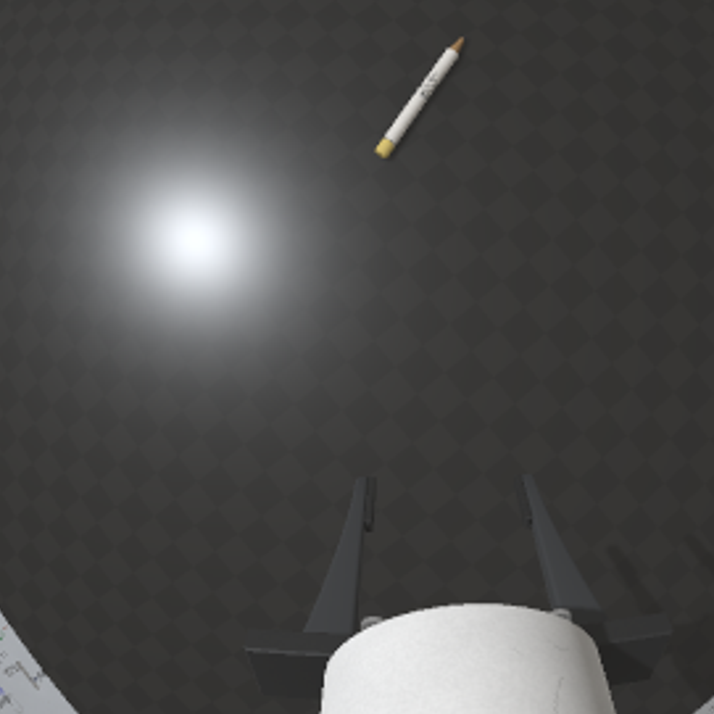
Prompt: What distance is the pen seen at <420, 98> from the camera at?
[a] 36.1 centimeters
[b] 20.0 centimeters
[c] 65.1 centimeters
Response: [a]

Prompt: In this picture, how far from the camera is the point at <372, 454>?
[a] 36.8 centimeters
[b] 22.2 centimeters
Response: [a]

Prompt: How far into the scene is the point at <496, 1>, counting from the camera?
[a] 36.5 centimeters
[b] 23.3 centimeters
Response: [a]

